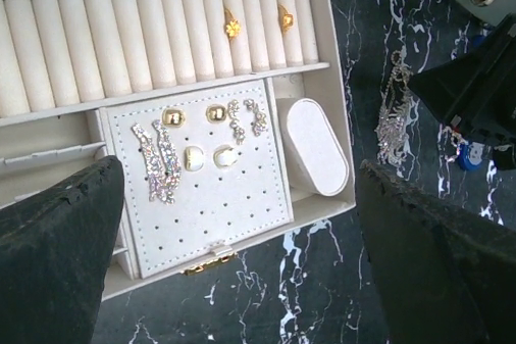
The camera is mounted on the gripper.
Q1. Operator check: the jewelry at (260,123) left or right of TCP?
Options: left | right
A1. right

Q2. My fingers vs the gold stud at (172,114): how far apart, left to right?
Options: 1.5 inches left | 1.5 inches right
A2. 1.5 inches left

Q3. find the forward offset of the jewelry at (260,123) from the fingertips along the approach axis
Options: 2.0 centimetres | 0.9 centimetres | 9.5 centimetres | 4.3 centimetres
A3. 9.5 centimetres

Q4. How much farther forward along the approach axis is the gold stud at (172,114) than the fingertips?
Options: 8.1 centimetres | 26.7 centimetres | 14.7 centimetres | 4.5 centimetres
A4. 8.1 centimetres

